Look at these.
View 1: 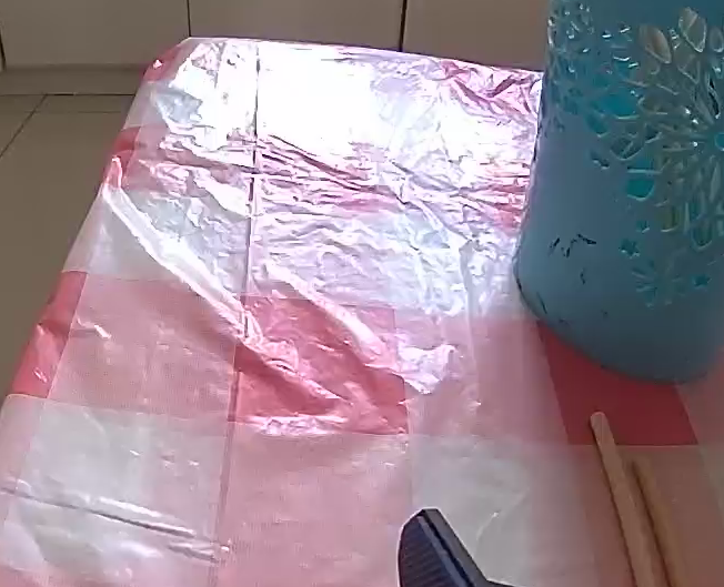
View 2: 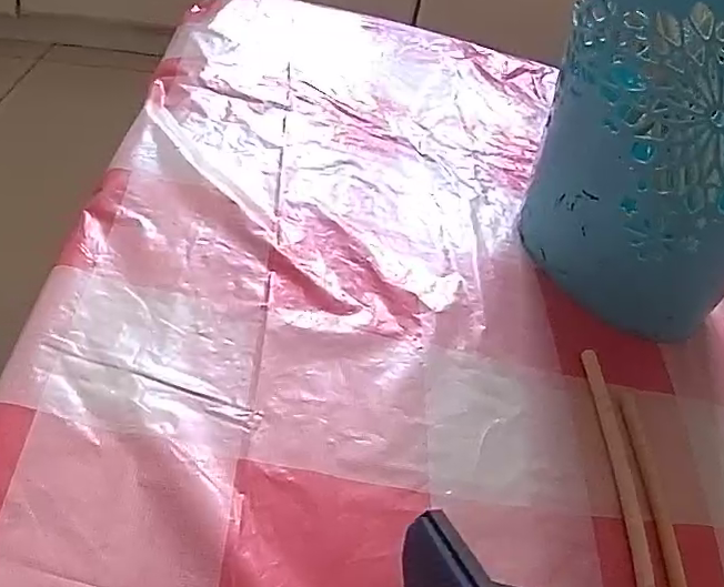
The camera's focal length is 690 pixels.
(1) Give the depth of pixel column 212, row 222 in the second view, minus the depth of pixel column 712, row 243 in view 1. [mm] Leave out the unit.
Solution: 48
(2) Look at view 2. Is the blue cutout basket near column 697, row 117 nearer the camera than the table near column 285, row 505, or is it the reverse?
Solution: table
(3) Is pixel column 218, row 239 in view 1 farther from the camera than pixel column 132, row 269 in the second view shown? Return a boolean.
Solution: true
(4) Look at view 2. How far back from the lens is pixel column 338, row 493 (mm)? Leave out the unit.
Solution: 178
